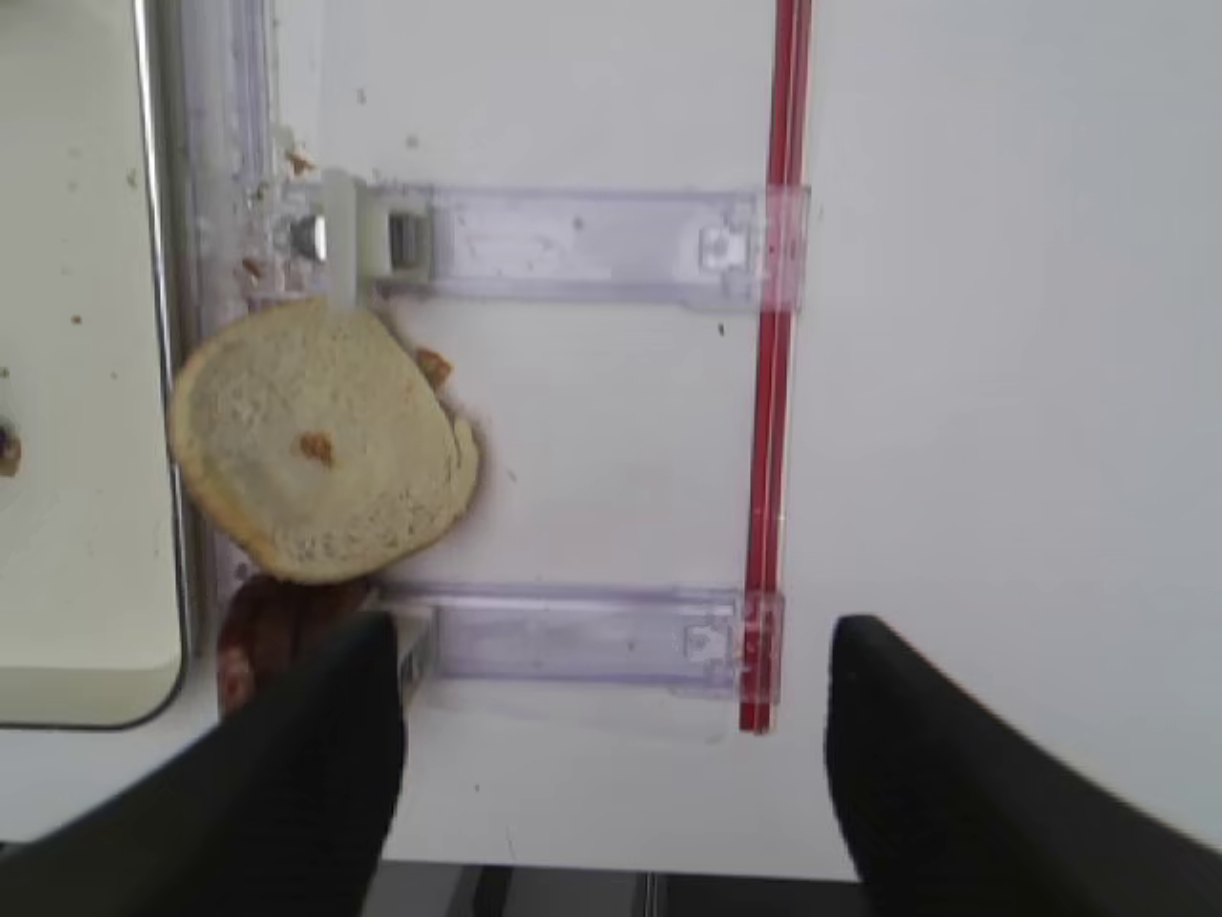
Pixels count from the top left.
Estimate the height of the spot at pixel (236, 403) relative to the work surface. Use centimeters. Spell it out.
Four centimetres.
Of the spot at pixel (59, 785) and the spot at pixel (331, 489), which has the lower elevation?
The spot at pixel (59, 785).
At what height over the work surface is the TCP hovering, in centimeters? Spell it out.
Nineteen centimetres.
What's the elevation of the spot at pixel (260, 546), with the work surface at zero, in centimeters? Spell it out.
Five centimetres.
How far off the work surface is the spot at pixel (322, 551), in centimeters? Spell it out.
Four centimetres.
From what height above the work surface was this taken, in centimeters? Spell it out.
Thirty centimetres.
